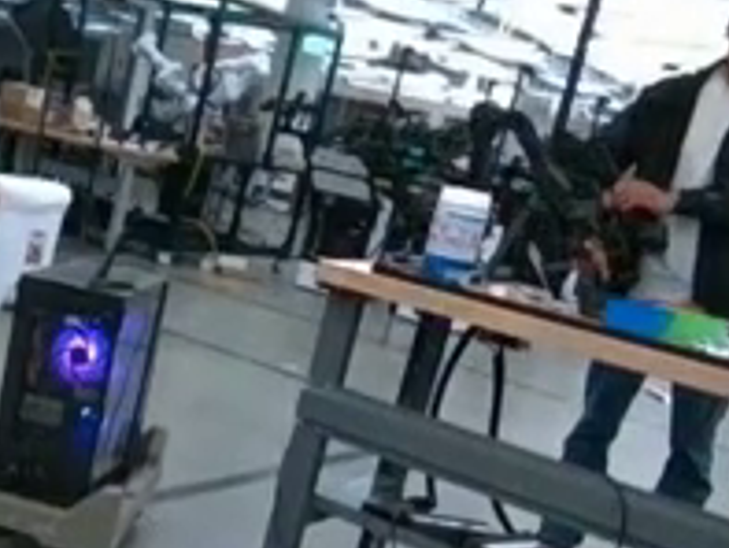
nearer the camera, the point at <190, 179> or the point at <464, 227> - the point at <464, 227>
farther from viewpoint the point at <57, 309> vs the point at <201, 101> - the point at <201, 101>
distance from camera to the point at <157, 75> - 5.11 m
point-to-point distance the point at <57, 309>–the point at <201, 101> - 2.51 m
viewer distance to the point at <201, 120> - 5.07 m
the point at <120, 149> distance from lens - 4.89 m
